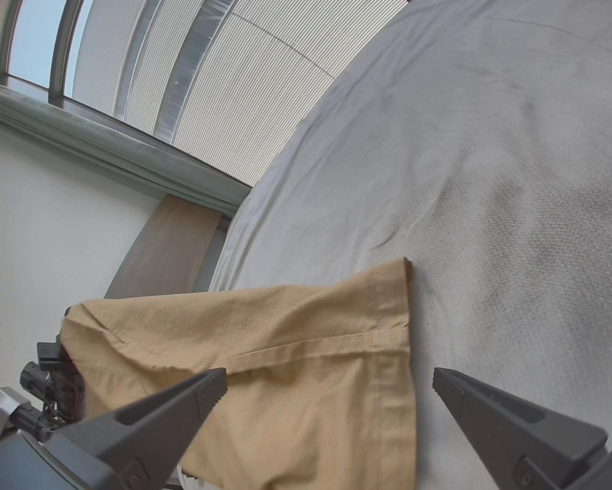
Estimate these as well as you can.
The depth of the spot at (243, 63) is 36 in.
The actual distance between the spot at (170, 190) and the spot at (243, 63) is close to 33 in.
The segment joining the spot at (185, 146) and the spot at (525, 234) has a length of 60 in.
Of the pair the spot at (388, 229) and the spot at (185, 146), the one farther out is the spot at (185, 146).
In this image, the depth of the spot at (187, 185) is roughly 49 in.
